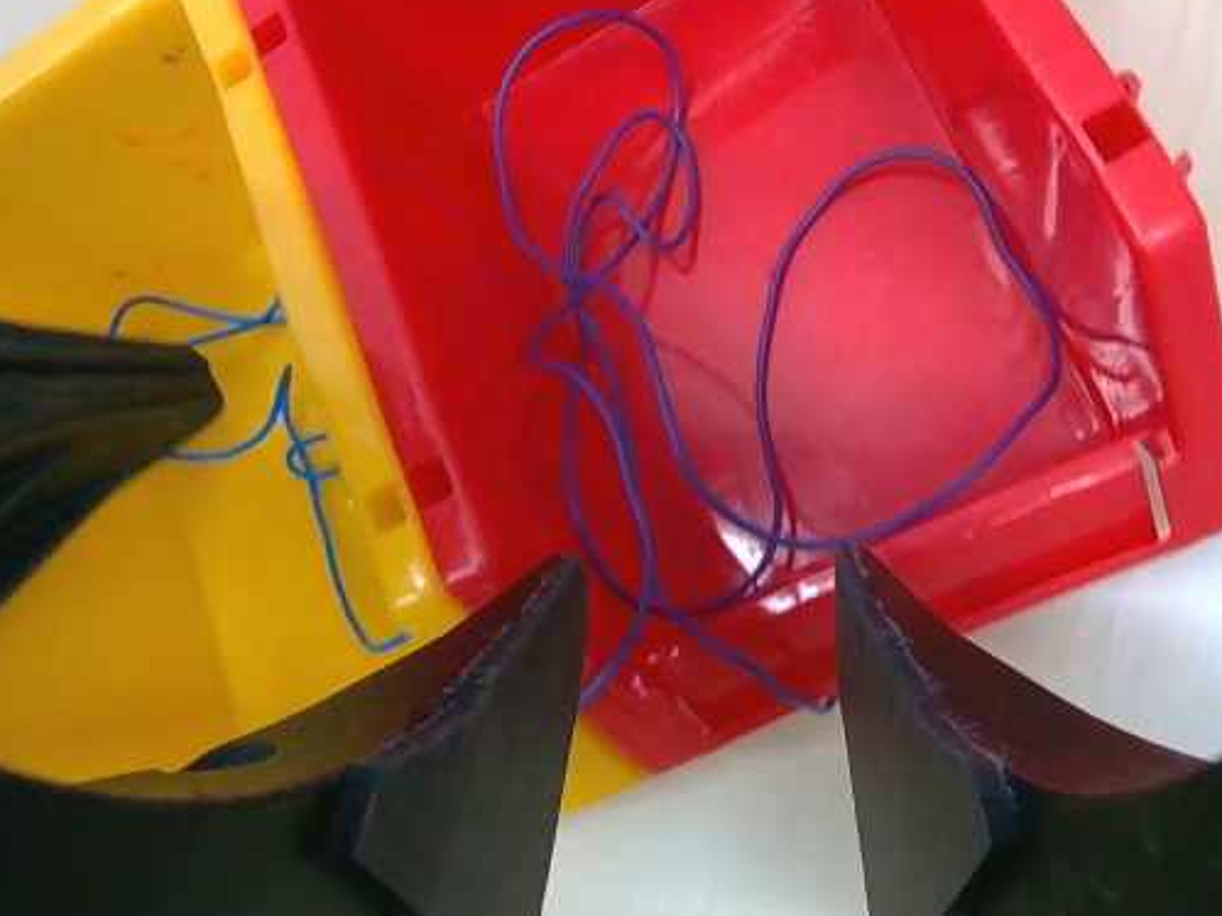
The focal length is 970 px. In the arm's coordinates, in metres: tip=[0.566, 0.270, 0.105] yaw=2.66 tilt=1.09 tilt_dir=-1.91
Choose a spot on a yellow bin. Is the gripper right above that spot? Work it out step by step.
Yellow bin: at (126, 165)
Spot straight below the gripper: (797, 593)
Offset right in the picture ≈ -0.144 m
Offset up in the picture ≈ 0.098 m
Picture right, in the arm's axes = (cos(yaw), sin(yaw)) = (cos(2.66), sin(2.66)) = (-0.886, 0.463)
Picture up, in the arm's axes = (-sin(yaw), cos(yaw)) = (-0.463, -0.886)
Move = offset right × picture right + offset up × picture up = -0.144 × (-0.886, 0.463) + 0.098 × (-0.463, -0.886) = (0.082, -0.153) m
Target = tip + move = (0.566, 0.270) + (0.082, -0.153) = (0.648, 0.117) m
Length of the move = √(0.082² + (-0.153)²) = 0.174 m
Lined up (within 0.02 m)? 0.174 ≥ 0.02, so no
